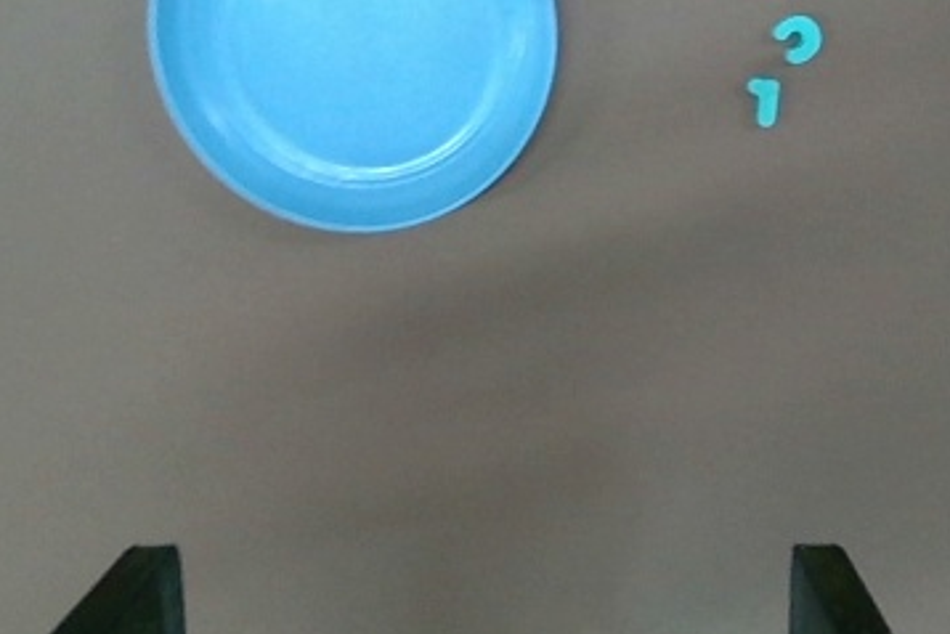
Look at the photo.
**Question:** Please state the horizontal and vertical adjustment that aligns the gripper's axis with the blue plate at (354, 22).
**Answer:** 92 mm left; 110 mm up

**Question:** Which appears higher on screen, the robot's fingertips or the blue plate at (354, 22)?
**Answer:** the blue plate at (354, 22)

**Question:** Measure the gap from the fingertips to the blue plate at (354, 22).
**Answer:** about 394 mm

